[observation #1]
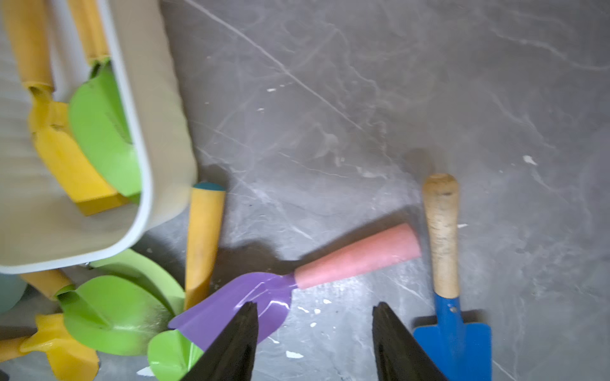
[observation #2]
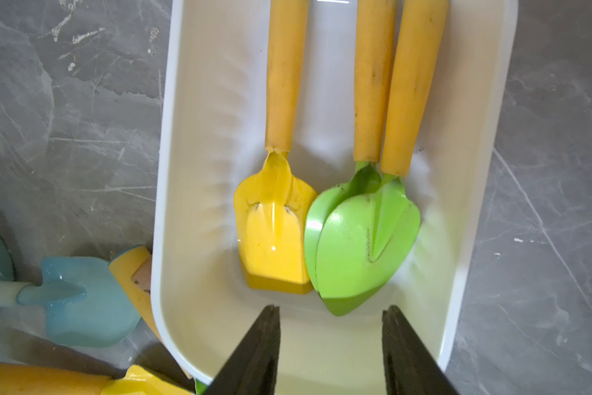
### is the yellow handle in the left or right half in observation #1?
Left.

